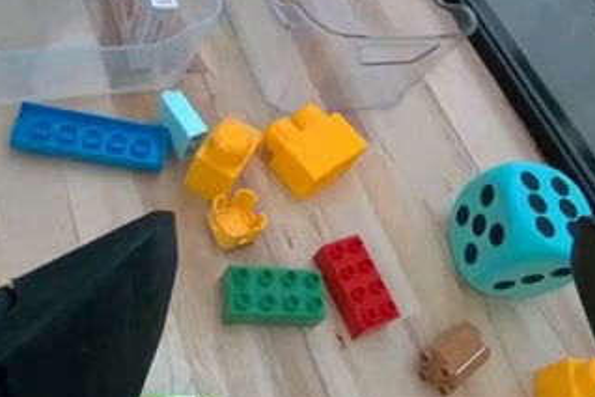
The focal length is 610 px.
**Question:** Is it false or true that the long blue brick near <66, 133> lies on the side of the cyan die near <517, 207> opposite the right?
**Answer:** True.

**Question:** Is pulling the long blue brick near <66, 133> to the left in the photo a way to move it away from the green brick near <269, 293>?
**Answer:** Yes.

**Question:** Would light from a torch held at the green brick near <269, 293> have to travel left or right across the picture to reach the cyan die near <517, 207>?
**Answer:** Right.

